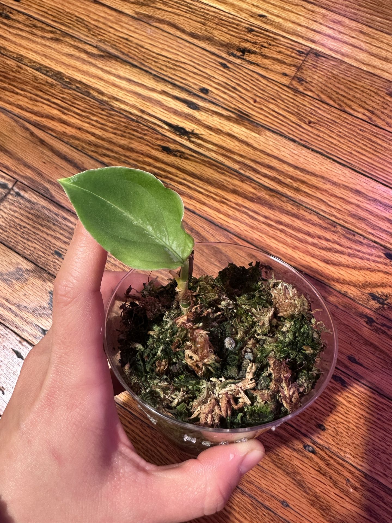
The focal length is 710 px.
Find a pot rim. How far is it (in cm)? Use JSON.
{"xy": [230, 430], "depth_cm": 28.5}
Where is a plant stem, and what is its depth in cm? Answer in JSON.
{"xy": [184, 287], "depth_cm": 28.6}
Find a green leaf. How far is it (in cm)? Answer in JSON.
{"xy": [131, 216], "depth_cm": 27.2}
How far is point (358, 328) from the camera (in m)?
0.406
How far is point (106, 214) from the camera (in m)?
0.267
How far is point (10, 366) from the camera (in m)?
0.404
